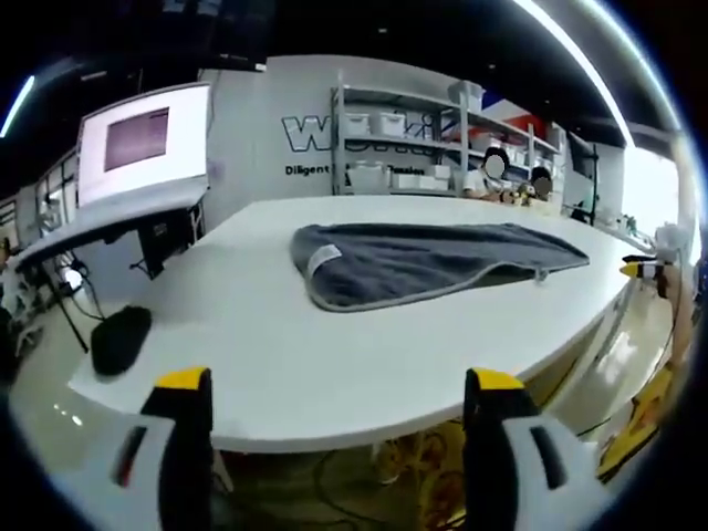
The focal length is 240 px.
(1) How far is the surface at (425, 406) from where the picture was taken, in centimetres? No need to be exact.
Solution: 13 centimetres
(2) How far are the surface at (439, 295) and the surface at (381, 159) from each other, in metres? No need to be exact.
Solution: 2.88 metres
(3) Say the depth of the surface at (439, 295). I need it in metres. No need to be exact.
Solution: 0.25 metres
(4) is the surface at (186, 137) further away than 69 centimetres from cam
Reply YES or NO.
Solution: NO
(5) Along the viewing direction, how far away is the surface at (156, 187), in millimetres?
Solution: 313 millimetres
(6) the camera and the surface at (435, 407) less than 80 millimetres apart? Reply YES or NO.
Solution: NO
